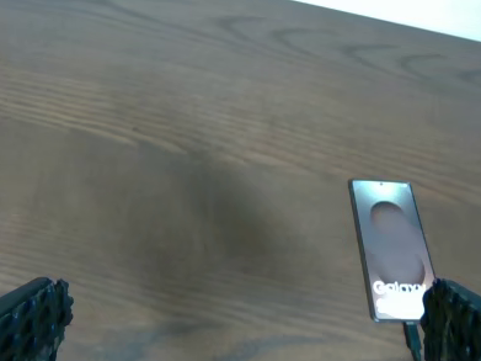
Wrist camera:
- Guess the length of the phone seen at [393, 242]. (Unit: centimeters) A rough figure will do. Reply in plain English.
- The longest side of the phone seen at [393, 242] is approximately 16 centimeters.
